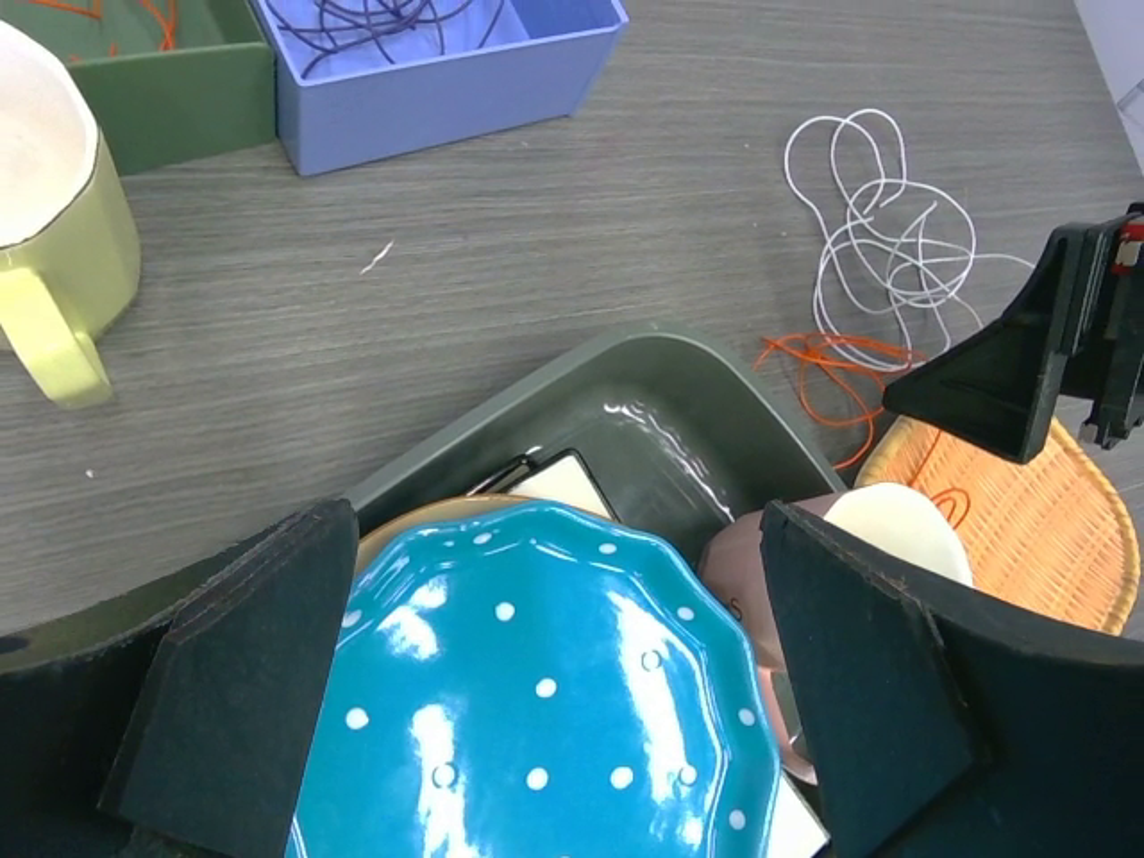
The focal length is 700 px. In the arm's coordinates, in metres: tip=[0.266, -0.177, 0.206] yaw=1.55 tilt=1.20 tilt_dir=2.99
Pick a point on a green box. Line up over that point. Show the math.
Green box: pixel (188, 102)
Going straight down, the gripper lands at: (449, 572)
Error right in the picture ≈ -0.118 m
Error up in the picture ≈ 0.193 m
Picture right, in the arm's axes = (cos(yaw), sin(yaw)) = (cos(1.55), sin(1.55)) = (0.021, 1.000)
Picture up, in the arm's axes = (-sin(yaw), cos(yaw)) = (-1.000, 0.021)
Move = error right × picture right + error up × picture up = -0.118 × (0.021, 1.000) + 0.193 × (-1.000, 0.021) = (-0.195, -0.114) m
New position = tip + move = (0.266, -0.177) + (-0.195, -0.114) = (0.071, -0.291) m
Distance to move = √((-0.195)² + (-0.114)²) = 0.226 m
Lined up to begin with (within 0.02 m)? 0.226 ≥ 0.02, so no
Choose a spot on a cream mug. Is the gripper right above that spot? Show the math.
Cream mug: pixel (68, 240)
Going straight down, the gripper lands at: (449, 572)
Error right in the picture ≈ -0.129 m
Error up in the picture ≈ 0.092 m
Picture right, in the arm's axes = (cos(yaw), sin(yaw)) = (cos(1.55), sin(1.55)) = (0.021, 1.000)
Picture up, in the arm's axes = (-sin(yaw), cos(yaw)) = (-1.000, 0.021)
Move = error right × picture right + error up × picture up = -0.129 × (0.021, 1.000) + 0.092 × (-1.000, 0.021) = (-0.095, -0.127) m
New position = tip + move = (0.266, -0.177) + (-0.095, -0.127) = (0.171, -0.304) m
Distance to move = √((-0.095)² + (-0.127)²) = 0.159 m
Lined up (within 0.02 m)? 0.159 ≥ 0.02, so no
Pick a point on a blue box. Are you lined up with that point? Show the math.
Blue box: pixel (510, 63)
Going straight down, the gripper lands at: (449, 572)
Error right in the picture ≈ 0.015 m
Error up in the picture ≈ 0.239 m
Picture right, in the arm's axes = (cos(yaw), sin(yaw)) = (cos(1.55), sin(1.55)) = (0.021, 1.000)
Picture up, in the arm's axes = (-sin(yaw), cos(yaw)) = (-1.000, 0.021)
Move = error right × picture right + error up × picture up = 0.015 × (0.021, 1.000) + 0.239 × (-1.000, 0.021) = (-0.239, 0.020) m
New position = tip + move = (0.266, -0.177) + (-0.239, 0.020) = (0.027, -0.157) m
Distance to move = √((-0.239)² + 0.020²) = 0.240 m
Lined up (within 0.02 m)? 0.240 ≥ 0.02, so no
